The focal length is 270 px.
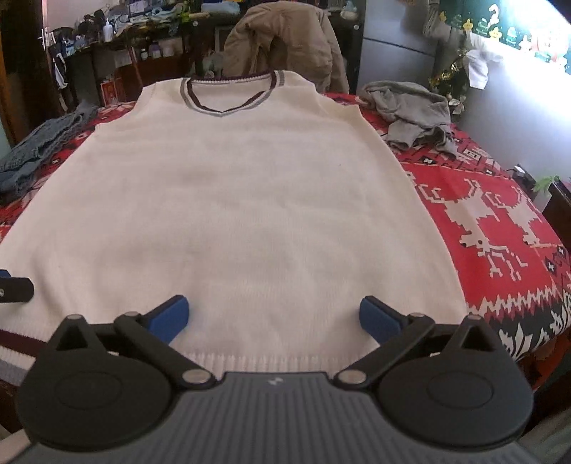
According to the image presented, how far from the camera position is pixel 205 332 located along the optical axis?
14.0 cm

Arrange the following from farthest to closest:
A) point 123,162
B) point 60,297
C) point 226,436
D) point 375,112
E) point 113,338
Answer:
point 375,112 → point 123,162 → point 60,297 → point 113,338 → point 226,436

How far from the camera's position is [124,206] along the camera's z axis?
0.217 metres

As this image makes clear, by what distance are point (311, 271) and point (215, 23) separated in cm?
163.5

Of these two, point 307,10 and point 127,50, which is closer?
point 307,10

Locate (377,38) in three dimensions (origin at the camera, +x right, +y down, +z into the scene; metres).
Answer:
(0.588, -1.132, 1.122)

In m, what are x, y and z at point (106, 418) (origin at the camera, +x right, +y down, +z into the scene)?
(-0.034, 0.036, 0.035)

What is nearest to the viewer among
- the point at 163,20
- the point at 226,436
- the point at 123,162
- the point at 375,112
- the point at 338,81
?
the point at 226,436

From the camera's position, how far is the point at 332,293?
0.525 ft

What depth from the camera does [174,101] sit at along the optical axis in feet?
1.431

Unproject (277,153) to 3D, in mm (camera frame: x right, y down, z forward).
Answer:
(2, -91, 285)

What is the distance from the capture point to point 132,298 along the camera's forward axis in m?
0.153

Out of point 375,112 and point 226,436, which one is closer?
point 226,436

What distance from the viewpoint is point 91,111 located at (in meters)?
0.414

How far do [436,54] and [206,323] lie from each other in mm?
1845

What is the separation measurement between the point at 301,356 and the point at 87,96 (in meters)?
2.634

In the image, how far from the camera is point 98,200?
225 millimetres

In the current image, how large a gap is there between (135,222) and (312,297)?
0.156 meters

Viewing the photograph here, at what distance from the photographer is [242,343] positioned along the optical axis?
5.37 inches

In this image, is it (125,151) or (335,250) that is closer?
(335,250)

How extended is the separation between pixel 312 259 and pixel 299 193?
75 mm

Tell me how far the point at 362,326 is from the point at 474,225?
0.601 feet

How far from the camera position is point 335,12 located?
3.726 feet
